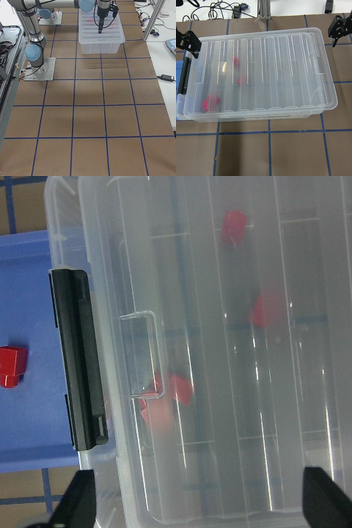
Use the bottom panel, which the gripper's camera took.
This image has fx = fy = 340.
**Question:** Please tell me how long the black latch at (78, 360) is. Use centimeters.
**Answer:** 17.3 cm

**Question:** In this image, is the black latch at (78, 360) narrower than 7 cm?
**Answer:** yep

